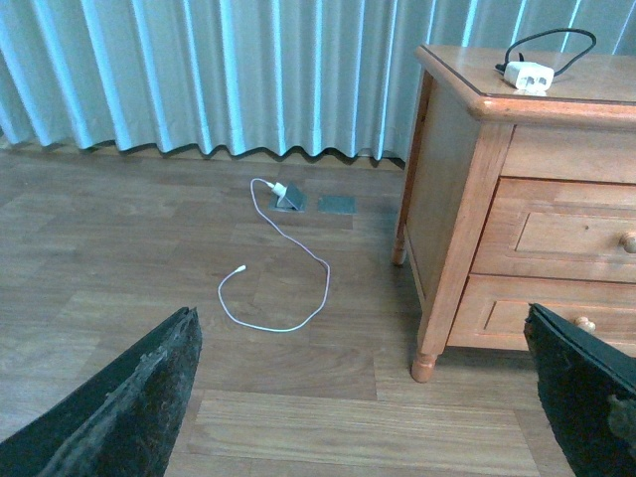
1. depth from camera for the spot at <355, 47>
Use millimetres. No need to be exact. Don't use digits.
One thousand three hundred thirty-two millimetres
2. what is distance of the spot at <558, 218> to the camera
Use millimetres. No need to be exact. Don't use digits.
Four hundred ninety-eight millimetres
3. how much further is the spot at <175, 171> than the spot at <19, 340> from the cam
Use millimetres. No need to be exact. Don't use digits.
Six hundred sixty-eight millimetres
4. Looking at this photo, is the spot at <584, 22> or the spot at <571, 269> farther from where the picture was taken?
The spot at <584, 22>
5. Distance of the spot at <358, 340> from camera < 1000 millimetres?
Yes
